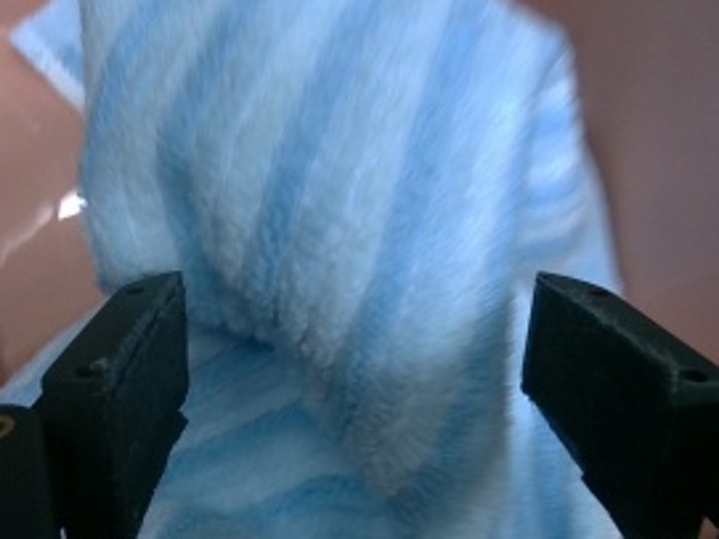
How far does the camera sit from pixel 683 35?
5.73 inches

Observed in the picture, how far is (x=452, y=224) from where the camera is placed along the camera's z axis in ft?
0.37

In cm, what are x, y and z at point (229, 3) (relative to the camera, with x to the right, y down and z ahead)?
(-2.5, -5.1, 11.0)

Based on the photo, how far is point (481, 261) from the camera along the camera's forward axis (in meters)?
0.10

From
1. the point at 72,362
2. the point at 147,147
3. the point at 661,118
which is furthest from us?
the point at 661,118

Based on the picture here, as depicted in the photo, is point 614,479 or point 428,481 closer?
point 614,479

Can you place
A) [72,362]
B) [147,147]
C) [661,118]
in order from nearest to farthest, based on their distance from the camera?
[72,362]
[147,147]
[661,118]

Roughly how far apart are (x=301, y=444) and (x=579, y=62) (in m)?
0.14

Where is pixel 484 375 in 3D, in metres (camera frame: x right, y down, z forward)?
(0.020, 0.018, 0.097)

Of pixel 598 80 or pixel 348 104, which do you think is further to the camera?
pixel 598 80

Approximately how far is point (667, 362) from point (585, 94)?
0.13 meters

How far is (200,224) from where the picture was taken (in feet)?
0.33

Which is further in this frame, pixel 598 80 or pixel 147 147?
pixel 598 80

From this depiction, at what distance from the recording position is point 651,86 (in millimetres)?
156

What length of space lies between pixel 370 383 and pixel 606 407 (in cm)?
3.8

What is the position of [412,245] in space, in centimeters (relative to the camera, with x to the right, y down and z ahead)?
(1.0, -0.5, 11.1)

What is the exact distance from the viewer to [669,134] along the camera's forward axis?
0.15 meters

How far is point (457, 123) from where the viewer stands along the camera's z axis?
0.379ft

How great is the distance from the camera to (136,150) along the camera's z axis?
94 mm

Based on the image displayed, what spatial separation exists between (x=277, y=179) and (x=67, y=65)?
0.11 meters

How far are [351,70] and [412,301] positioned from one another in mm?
47

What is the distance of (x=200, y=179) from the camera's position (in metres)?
0.11

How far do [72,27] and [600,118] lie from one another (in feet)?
0.54
